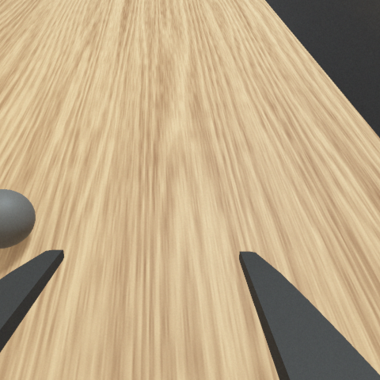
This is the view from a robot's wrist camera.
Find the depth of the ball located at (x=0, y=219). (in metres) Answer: The depth is 0.173 metres.
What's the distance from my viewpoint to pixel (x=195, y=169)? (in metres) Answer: About 0.264 metres from the camera.
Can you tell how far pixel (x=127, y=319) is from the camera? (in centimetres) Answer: 17.3 centimetres or so.
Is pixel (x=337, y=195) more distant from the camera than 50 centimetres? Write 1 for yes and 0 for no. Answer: 0
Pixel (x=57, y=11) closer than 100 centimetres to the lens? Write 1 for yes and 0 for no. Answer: 1
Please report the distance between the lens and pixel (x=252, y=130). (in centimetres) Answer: About 31.0 centimetres from the camera.
